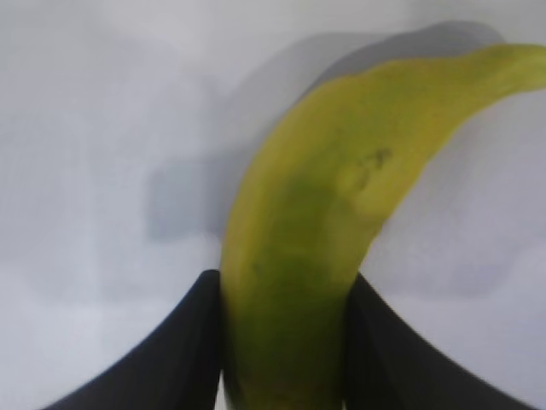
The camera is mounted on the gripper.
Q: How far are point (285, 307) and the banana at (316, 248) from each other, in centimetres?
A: approx. 1.4 centimetres
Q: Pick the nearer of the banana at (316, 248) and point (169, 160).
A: the banana at (316, 248)
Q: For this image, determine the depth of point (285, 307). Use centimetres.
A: approx. 8.7 centimetres
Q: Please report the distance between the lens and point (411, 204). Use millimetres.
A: approx. 126 millimetres
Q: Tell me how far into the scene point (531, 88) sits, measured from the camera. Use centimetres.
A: approx. 10.3 centimetres
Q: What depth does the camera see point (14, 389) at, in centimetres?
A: approx. 13.4 centimetres
